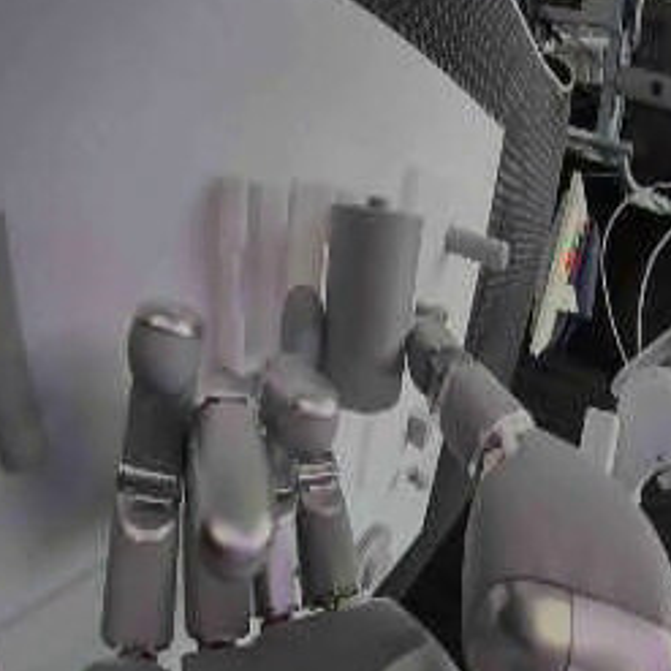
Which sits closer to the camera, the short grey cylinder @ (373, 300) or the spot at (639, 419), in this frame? short grey cylinder @ (373, 300)
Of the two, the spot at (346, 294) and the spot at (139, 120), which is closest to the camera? spot at (139, 120)
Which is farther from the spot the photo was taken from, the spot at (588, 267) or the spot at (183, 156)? spot at (588, 267)
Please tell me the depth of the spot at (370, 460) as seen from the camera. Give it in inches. 10.0
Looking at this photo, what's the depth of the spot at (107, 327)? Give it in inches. 3.9
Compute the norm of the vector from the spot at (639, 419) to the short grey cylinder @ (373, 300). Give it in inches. 11.4
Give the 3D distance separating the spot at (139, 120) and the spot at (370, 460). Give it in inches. 8.6
